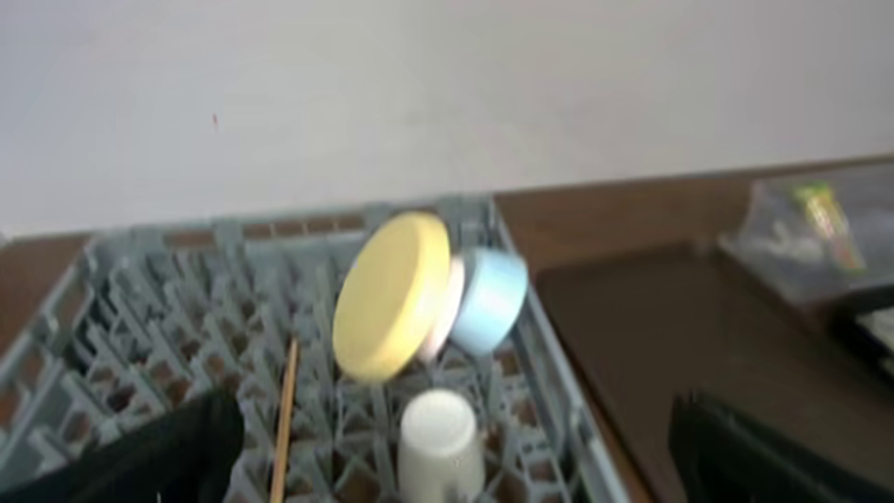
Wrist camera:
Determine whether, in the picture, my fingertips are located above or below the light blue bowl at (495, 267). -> below
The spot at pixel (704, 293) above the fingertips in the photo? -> yes
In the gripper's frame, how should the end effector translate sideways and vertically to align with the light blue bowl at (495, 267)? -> right by 4.4 centimetres / down by 13.9 centimetres
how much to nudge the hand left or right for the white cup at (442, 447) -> left by 0.6 centimetres
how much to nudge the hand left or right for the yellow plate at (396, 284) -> left by 5.0 centimetres
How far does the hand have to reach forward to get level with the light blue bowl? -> 32.6 centimetres
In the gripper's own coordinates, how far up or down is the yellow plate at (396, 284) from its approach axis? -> down by 13.9 centimetres
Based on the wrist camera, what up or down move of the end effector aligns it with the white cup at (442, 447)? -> down by 20.1 centimetres
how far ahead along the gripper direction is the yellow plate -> 29.2 centimetres
